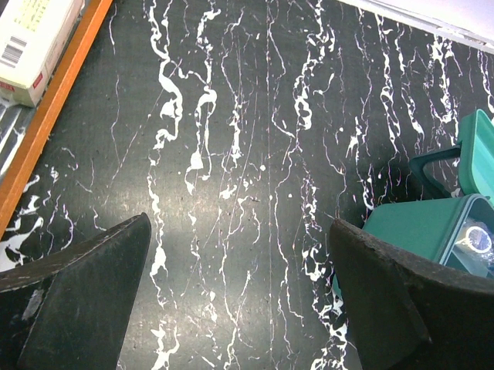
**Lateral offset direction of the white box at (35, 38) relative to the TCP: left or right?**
left

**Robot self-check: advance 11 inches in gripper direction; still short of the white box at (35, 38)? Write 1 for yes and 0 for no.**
0

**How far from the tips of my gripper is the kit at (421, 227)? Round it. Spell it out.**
ten inches

